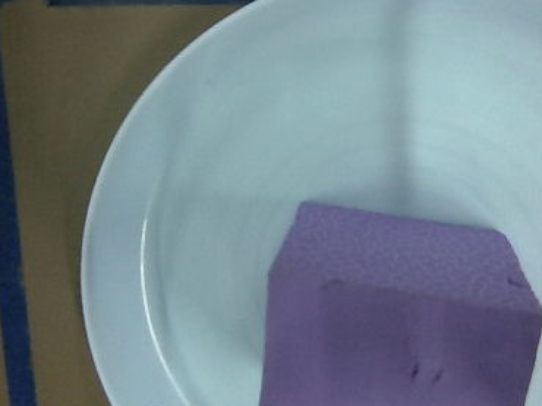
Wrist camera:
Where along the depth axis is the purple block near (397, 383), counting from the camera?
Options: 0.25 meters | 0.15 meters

0.15 meters

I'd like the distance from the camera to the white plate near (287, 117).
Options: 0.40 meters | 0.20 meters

0.20 meters

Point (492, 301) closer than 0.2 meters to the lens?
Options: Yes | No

Yes

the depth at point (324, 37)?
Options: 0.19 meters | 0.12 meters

0.19 meters

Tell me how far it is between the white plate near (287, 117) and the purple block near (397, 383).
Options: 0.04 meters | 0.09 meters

0.09 meters

